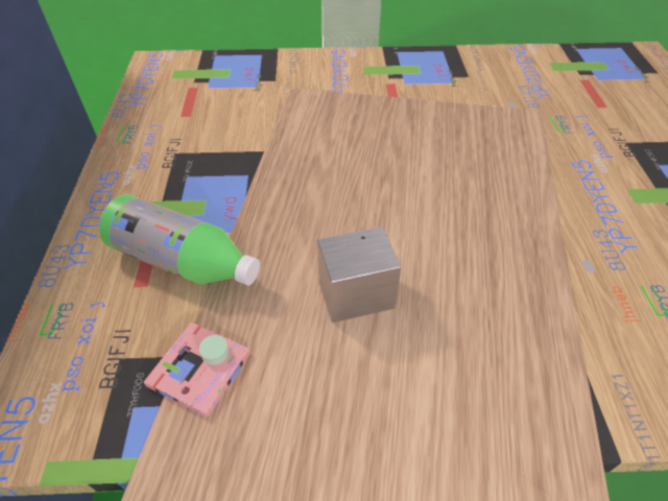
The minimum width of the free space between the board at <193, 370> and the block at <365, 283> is 91 millimeters.
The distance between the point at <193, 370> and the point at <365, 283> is 189 millimeters.
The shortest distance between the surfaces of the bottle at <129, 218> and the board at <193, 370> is 44 millimeters.
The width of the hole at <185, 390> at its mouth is 8 millimeters.
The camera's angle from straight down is 41°.
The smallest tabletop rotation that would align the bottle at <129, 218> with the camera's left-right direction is 25°.
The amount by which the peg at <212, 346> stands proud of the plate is 12 millimeters.
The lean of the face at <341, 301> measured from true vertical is 0°.
